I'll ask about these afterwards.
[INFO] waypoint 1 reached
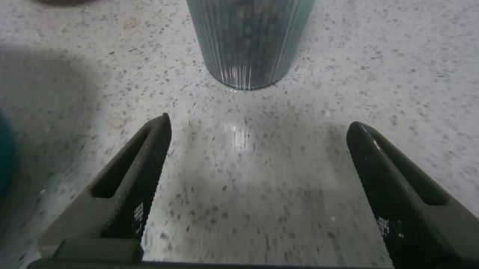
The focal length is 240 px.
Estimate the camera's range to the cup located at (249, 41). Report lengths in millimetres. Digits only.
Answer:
138
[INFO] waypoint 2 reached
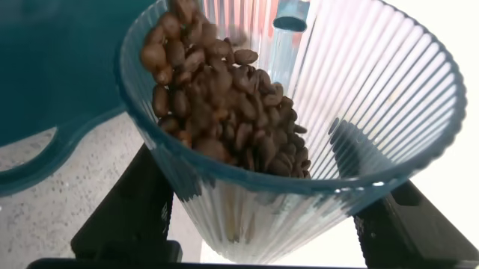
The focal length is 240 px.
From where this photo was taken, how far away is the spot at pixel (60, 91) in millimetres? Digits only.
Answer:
122
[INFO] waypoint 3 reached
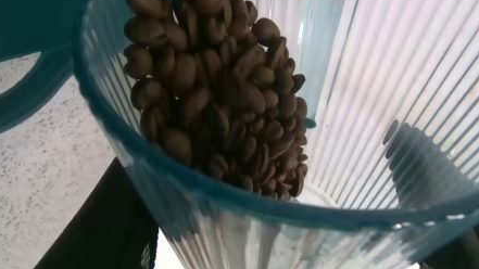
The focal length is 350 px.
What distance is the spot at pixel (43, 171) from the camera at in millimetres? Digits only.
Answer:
282
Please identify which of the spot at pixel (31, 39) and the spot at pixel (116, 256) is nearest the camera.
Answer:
spot at pixel (116, 256)
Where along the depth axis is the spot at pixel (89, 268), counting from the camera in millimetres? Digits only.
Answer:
71
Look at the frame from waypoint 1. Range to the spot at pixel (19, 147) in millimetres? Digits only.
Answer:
162
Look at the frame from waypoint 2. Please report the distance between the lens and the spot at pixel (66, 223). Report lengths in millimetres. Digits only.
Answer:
227
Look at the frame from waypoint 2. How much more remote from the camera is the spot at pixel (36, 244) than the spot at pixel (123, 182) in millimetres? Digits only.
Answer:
124
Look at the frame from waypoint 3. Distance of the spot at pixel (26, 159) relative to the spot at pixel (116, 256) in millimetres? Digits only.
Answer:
220
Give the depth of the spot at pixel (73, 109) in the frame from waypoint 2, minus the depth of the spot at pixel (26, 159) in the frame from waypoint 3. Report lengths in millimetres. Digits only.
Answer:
-138
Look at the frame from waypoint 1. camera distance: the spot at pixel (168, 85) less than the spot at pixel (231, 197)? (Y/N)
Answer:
N
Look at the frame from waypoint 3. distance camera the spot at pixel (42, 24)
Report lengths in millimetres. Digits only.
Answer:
109
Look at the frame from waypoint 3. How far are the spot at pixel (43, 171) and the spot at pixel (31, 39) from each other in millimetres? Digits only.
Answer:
208
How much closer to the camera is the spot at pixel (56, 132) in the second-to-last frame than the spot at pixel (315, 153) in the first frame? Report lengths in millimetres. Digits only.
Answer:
55
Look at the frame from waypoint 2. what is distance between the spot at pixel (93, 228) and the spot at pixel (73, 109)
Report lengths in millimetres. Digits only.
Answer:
73
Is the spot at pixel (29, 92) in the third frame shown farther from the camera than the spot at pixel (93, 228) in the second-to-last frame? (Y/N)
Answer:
Y
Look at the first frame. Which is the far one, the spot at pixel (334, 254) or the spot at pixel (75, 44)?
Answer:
spot at pixel (75, 44)
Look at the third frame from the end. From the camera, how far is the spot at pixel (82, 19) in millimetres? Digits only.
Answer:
216
